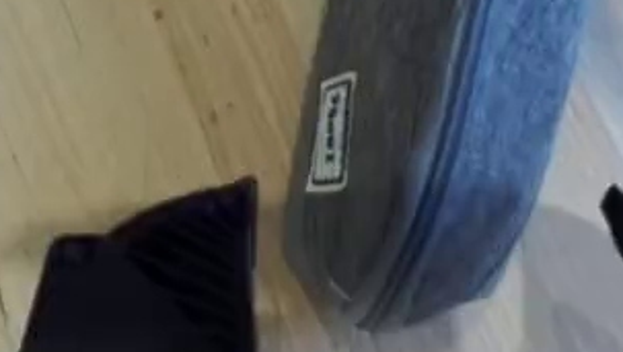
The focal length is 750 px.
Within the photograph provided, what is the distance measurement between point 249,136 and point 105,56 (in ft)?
0.21

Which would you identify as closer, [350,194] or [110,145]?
[350,194]

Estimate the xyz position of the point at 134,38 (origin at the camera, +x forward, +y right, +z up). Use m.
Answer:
(0.284, -0.068, 0.053)

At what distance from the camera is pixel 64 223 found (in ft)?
0.90

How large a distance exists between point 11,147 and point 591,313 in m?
0.22

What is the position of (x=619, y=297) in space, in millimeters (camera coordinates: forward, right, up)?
(273, 108, -43)

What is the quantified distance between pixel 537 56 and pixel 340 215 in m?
0.07

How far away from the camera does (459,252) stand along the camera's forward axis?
207 mm

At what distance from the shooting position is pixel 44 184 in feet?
0.90

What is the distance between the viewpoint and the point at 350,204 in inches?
8.48

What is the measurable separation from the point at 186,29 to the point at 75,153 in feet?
0.21

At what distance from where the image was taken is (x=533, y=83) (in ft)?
0.68

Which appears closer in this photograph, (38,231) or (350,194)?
(350,194)

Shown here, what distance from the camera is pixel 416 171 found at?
19.0cm

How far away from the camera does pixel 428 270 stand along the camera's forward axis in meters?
0.20

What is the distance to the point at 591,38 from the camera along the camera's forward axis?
287 mm

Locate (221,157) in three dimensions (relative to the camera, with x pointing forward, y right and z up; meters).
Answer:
(0.277, -0.034, 0.007)

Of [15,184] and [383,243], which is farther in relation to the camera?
[15,184]

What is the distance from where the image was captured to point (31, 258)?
271mm

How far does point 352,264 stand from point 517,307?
88mm

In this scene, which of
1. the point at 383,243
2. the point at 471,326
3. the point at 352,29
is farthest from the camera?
the point at 471,326

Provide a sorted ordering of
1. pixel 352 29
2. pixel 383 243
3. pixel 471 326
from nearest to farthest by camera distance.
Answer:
pixel 383 243 < pixel 352 29 < pixel 471 326
